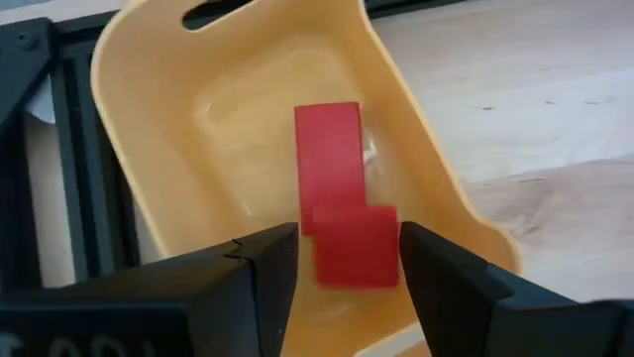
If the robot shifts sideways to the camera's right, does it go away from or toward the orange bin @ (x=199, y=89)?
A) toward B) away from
B)
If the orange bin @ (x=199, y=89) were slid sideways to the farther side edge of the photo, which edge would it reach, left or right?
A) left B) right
B)
